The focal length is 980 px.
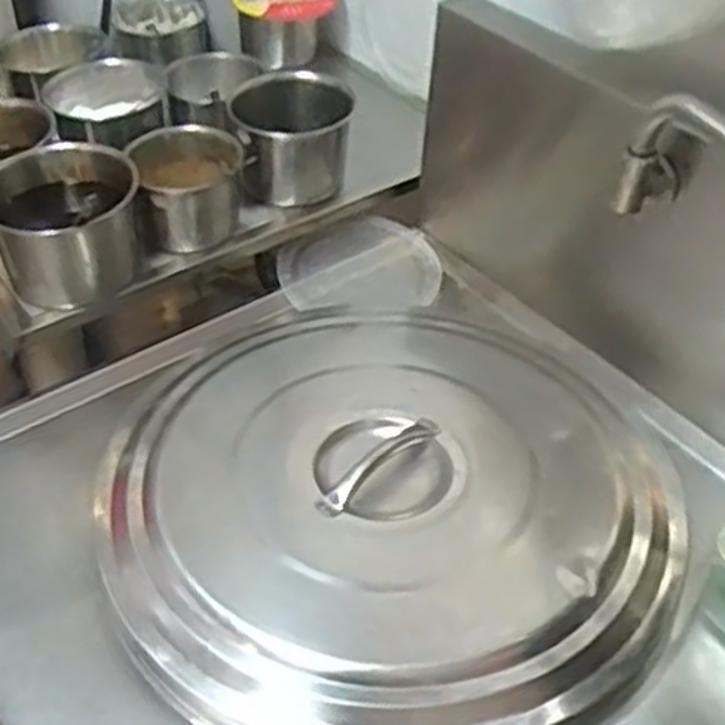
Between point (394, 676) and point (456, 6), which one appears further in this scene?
point (456, 6)

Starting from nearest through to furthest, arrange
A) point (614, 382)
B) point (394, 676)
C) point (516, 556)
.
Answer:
point (394, 676) → point (516, 556) → point (614, 382)

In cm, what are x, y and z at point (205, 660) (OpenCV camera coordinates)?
(-11.0, 21.1, 67.5)

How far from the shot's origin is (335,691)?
659 mm

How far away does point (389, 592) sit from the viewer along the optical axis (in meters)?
0.712

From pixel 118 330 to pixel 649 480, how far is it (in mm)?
837

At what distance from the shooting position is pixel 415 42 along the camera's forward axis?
50.07 inches

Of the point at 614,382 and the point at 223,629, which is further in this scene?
the point at 614,382

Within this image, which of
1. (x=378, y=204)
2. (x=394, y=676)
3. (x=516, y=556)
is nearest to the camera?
(x=394, y=676)

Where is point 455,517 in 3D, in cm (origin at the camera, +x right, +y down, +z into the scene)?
(7.0, 12.0, 75.9)

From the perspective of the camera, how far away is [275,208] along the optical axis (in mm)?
1048

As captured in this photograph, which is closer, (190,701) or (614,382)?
(190,701)

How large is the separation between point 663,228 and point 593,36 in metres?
0.251

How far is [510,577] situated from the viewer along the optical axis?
28.26 inches

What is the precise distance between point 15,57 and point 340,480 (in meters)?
0.663

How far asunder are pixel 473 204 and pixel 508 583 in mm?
523

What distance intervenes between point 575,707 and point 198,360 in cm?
46.9

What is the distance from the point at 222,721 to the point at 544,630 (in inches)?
9.22

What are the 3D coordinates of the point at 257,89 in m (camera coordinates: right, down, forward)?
(-0.115, -0.291, 1.073)

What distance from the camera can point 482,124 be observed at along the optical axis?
1094 millimetres

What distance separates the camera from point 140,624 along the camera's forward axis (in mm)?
702

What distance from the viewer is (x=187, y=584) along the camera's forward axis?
0.724 metres

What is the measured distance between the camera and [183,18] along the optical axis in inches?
48.89
